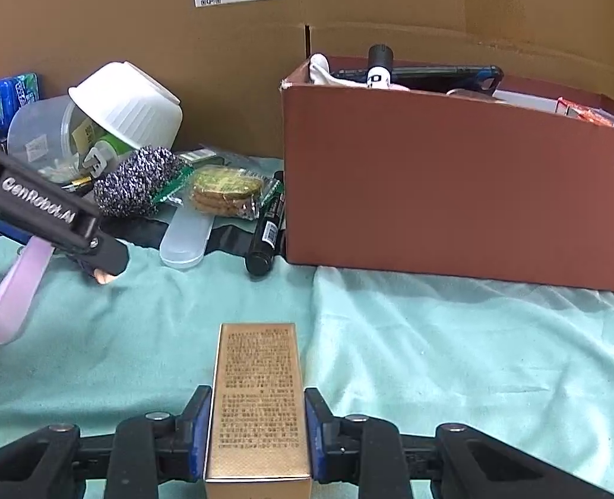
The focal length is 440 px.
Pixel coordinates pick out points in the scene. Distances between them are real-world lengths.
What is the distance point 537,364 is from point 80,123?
1.287 ft

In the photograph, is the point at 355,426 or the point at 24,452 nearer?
the point at 24,452

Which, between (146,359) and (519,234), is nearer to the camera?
(146,359)

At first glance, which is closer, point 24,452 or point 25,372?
point 24,452

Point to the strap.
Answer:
[16, 291]

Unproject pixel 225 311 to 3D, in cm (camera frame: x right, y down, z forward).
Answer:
(-4.3, 3.2, 22.8)

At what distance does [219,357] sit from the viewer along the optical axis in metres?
0.139

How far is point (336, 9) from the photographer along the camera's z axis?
1.156 feet

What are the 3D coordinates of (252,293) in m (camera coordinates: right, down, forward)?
(-0.030, 0.024, 0.243)

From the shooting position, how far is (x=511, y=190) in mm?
227

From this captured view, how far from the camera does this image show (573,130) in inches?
7.94

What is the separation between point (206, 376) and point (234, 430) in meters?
0.079

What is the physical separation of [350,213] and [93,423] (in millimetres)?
171

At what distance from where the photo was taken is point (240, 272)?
10.23 inches

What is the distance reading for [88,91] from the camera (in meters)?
0.325

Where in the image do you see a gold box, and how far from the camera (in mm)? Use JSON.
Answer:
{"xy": [258, 398], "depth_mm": 123}

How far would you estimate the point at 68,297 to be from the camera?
228 mm

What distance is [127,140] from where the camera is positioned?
331 millimetres

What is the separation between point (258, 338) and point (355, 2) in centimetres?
32.5
